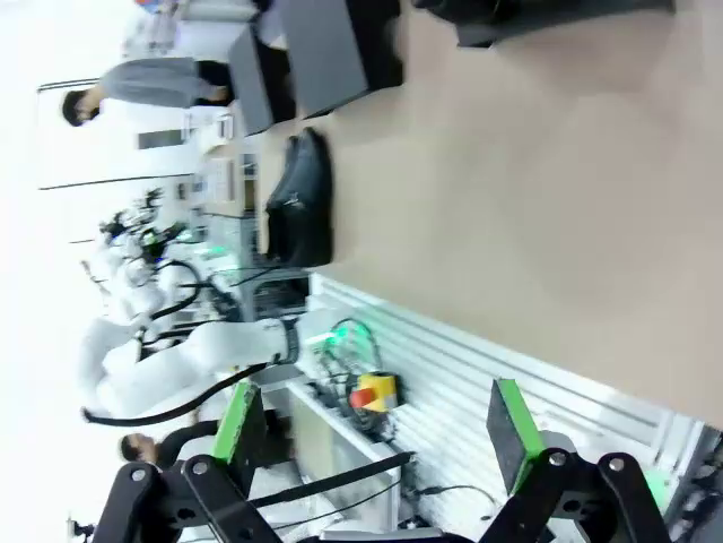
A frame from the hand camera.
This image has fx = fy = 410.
Q: What's the z-distance of pixel (41, 300) from the camera in cm? Digits only.
A: 382.3
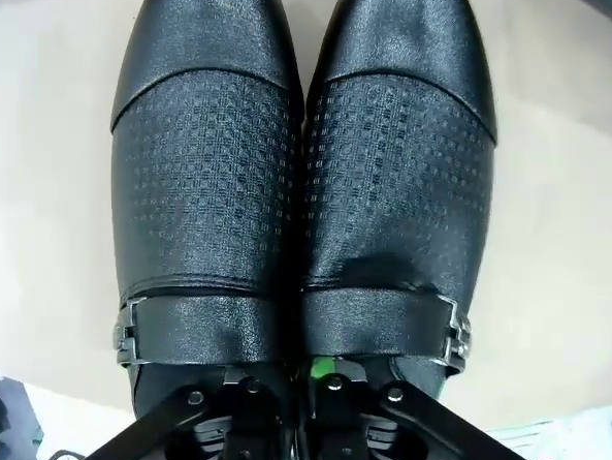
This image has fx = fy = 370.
Q: What's the z-distance of pixel (145, 243) from the camera in cm? Digits only.
A: 11.8
